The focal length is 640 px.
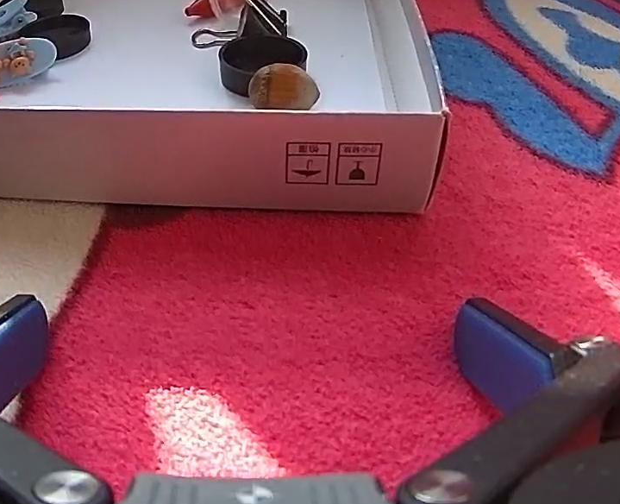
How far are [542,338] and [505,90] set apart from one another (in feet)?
0.49

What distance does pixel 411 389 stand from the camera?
0.480 feet

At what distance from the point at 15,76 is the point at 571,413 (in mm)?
225

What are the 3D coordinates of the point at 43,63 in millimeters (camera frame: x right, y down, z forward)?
(-104, -71, 227)

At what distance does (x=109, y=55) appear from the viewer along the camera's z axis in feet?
0.82

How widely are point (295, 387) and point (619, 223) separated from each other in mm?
113

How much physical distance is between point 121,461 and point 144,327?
0.122 feet

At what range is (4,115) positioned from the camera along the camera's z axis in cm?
15.9

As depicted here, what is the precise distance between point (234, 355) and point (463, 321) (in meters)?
0.05

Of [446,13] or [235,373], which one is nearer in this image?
[235,373]

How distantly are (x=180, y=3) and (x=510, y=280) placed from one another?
20.7cm

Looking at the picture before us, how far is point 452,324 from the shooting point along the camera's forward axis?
159mm

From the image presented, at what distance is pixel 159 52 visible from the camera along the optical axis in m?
0.25

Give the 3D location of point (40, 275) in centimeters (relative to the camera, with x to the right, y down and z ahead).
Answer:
(-7.3, 0.8, 16.4)

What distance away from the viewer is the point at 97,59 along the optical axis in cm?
24.6

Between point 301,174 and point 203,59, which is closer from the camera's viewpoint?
point 301,174

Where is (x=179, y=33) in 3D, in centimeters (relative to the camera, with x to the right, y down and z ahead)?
(-5.6, -9.4, 26.3)

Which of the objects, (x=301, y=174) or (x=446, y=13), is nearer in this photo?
(x=301, y=174)

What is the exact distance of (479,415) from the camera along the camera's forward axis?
0.14m

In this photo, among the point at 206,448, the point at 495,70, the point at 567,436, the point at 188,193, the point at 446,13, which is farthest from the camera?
the point at 446,13

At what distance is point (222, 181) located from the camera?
17.6cm

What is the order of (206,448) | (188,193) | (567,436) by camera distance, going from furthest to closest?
1. (188,193)
2. (206,448)
3. (567,436)

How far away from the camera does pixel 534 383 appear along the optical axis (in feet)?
0.35
